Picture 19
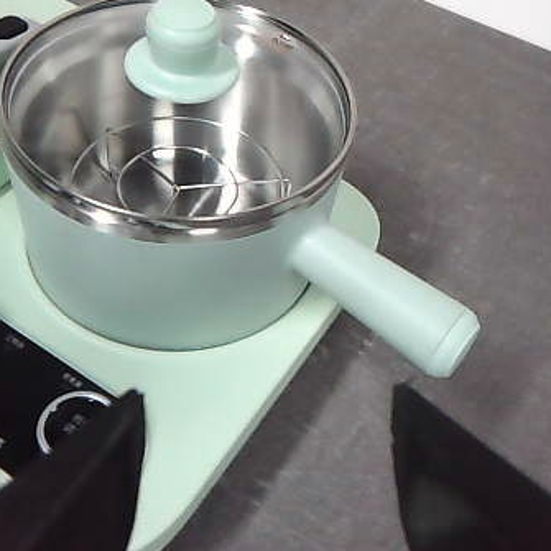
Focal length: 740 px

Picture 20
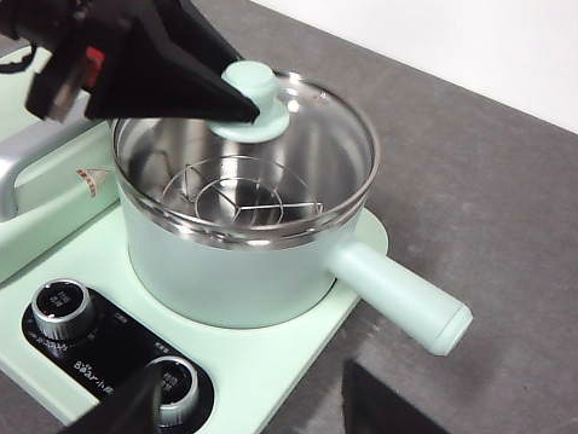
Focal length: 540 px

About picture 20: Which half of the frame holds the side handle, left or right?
right

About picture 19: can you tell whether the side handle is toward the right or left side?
right

